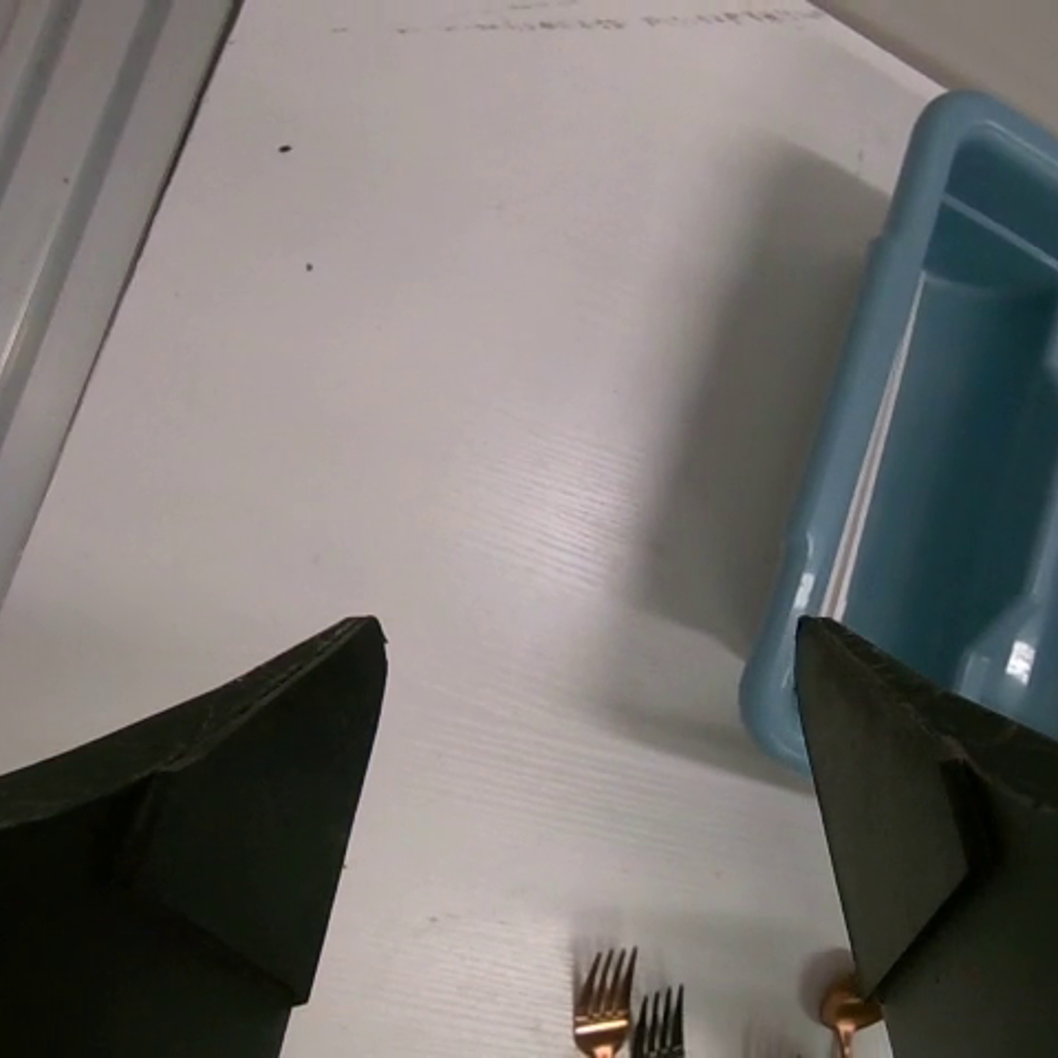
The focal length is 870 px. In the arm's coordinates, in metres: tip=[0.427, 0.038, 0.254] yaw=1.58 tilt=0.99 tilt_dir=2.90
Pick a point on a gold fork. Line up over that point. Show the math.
Gold fork: at (602, 1001)
Going straight down, the gripper lands at: (412, 610)
Error right in the picture ≈ 0.088 m
Error up in the picture ≈ -0.183 m
Picture right, in the arm's axes = (cos(yaw), sin(yaw)) = (cos(1.58), sin(1.58)) = (-0.009, 1.000)
Picture up, in the arm's axes = (-sin(yaw), cos(yaw)) = (-1.000, -0.009)
Move = error right × picture right + error up × picture up = 0.088 × (-0.009, 1.000) + (-0.183) × (-1.000, -0.009) = (0.182, 0.090) m
Target = tip + move = (0.427, 0.038) + (0.182, 0.090) = (0.609, 0.128) m
Length of the move = √(0.182² + 0.090²) = 0.203 m
Already lined up (within 0.02 m)? 0.203 ≥ 0.02, so no
